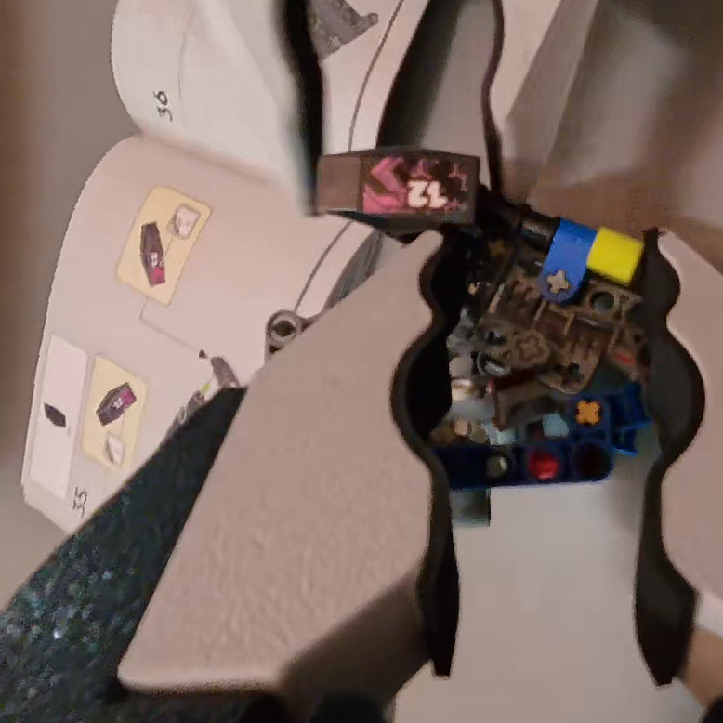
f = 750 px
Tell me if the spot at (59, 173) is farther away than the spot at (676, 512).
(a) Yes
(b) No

(a)

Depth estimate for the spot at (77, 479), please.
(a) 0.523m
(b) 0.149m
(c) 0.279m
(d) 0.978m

(c)

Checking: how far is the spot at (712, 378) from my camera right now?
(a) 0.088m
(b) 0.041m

(a)

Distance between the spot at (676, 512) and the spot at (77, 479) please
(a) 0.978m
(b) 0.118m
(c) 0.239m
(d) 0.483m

(c)

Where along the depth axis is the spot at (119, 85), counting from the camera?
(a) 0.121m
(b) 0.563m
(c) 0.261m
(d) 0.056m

(c)

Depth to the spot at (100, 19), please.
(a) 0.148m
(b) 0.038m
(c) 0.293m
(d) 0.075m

(c)

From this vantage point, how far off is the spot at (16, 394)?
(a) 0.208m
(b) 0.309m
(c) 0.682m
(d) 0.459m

(b)

